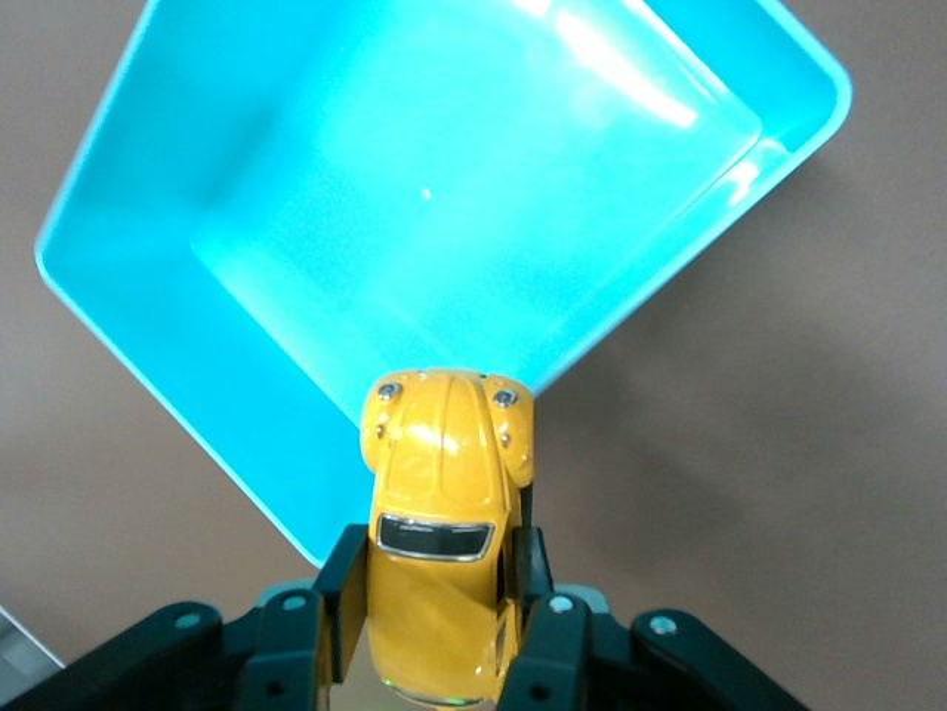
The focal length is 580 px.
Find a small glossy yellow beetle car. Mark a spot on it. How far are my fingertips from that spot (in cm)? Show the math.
Where the fingertips would meet: at (442, 578), depth ≈ 16.4 cm
Small glossy yellow beetle car: at (441, 550), depth ≈ 13.6 cm
Ahead = object depth − fingertip depth = 13.6 − 16.4 = -2.8 cm
Right of the fingertips ≈ 0.2 cm
Down from the fingertips ≈ -1.8 cm
Straight-line distance = √(ahead² + right² + down²) = √((-2.8)² + 0.2² + (-1.8)²) = 3.3 cm
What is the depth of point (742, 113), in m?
0.28
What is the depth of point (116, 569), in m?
0.53
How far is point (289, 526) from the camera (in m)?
0.29
